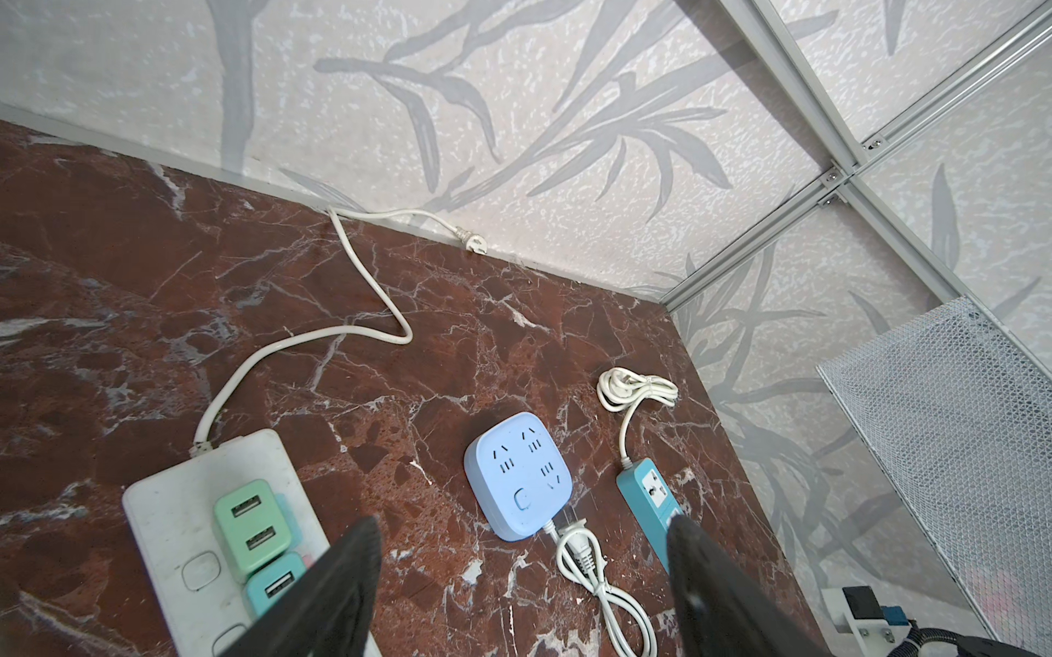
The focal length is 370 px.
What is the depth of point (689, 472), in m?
0.571
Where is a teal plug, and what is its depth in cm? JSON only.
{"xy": [268, 585], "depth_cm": 19.0}
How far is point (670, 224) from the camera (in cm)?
67.1
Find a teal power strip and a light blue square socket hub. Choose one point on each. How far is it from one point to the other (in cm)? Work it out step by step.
Teal power strip: at (644, 489), depth ≈ 45.0 cm
Light blue square socket hub: at (516, 468), depth ≈ 36.3 cm
Gap across the image ≈ 16.3 cm
Depth gap = 45.0 - 36.3 = 8.7 cm
Distance = sqrt(gap across the image^2 + depth gap^2) = sqrt(16.3^2 + 8.7^2) = 18.5 cm
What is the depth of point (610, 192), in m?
0.575
